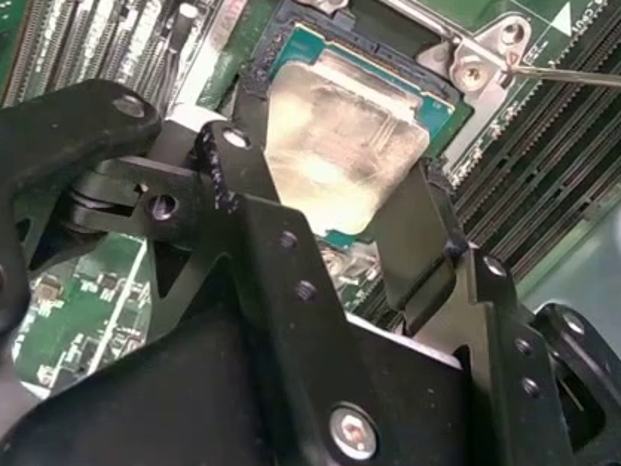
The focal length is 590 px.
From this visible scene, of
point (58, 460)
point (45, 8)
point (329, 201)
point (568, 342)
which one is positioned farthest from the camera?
point (329, 201)

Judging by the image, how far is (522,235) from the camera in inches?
7.10

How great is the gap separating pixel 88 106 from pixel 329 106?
0.059 meters

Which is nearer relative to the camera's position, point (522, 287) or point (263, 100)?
point (263, 100)

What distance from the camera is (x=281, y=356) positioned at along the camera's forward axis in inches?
2.71

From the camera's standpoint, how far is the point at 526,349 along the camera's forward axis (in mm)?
98

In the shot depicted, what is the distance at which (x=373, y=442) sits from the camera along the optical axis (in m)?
0.065

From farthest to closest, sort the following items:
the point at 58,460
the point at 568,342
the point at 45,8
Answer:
the point at 45,8 → the point at 568,342 → the point at 58,460

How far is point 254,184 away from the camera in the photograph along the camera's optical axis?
10.1cm

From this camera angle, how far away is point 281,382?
0.067m

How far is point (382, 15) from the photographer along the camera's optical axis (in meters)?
0.137

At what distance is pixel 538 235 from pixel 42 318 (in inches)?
6.43

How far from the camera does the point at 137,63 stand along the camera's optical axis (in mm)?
143

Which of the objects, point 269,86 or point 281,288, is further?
point 269,86

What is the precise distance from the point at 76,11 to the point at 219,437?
0.112 metres

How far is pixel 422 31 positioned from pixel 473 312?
2.79 inches

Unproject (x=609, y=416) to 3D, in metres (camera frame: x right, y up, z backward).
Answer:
(0.050, -0.030, -0.102)

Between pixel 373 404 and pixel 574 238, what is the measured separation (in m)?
0.136

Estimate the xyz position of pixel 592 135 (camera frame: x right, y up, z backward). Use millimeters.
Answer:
(77, 27, -160)

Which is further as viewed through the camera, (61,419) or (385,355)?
(385,355)

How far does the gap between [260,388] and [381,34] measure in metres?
0.099

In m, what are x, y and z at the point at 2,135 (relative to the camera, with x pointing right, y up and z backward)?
(-0.044, 0.014, -0.081)

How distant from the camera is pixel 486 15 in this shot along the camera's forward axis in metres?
0.139
